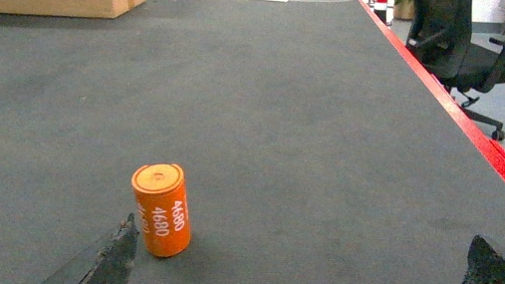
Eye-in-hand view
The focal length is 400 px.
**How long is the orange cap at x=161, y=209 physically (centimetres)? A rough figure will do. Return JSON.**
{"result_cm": 9}

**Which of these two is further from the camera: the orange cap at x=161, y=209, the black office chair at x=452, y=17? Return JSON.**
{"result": "black office chair"}

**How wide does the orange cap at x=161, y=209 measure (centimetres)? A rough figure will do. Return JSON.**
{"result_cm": 4}

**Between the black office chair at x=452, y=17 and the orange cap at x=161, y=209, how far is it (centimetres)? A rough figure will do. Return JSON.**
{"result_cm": 188}

